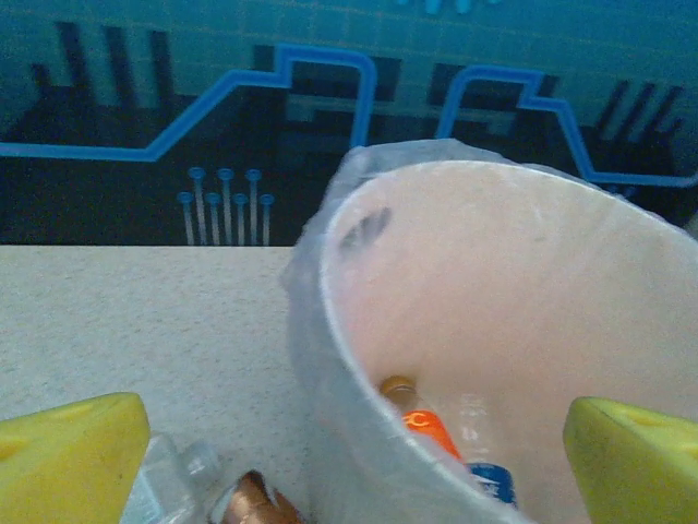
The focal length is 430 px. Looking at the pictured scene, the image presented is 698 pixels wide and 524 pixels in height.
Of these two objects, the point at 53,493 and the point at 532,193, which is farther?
the point at 532,193

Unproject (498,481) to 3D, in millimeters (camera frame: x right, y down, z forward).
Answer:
(135, 198, 379)

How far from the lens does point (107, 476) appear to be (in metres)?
0.081

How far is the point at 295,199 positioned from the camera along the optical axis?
61.0 centimetres

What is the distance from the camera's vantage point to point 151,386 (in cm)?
46.4

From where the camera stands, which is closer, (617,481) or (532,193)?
(617,481)

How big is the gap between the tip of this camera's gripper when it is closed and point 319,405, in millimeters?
116

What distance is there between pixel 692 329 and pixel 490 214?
0.503 feet

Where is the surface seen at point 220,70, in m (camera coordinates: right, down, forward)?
(-0.145, -0.216, 0.479)

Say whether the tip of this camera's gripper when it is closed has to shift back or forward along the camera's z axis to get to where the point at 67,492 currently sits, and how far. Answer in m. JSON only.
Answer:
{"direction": "back", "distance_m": 0.023}

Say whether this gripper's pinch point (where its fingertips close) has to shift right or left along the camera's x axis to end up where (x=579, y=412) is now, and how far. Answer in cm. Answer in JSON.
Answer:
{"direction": "right", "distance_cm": 4.7}

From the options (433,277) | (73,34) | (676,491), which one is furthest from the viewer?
(73,34)

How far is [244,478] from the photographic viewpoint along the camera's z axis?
354 millimetres

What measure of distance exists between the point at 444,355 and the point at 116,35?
481 millimetres

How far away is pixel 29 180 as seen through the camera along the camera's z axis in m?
0.530

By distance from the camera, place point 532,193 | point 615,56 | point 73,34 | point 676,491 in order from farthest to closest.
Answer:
point 615,56, point 73,34, point 532,193, point 676,491

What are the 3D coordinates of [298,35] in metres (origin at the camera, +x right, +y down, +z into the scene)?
(-0.056, -0.250, 0.467)

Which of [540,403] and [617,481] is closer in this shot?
[617,481]

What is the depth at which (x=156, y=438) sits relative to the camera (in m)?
0.375

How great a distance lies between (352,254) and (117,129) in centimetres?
39.0

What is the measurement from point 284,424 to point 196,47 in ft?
1.375

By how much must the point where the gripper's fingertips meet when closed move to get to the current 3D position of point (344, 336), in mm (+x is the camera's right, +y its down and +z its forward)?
(-3, -2, 88)

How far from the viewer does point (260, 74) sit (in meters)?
0.489

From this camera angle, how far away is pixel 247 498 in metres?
0.342

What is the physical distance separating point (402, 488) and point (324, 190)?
1.610ft

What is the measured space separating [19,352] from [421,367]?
450 millimetres

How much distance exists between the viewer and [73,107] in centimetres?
48.0
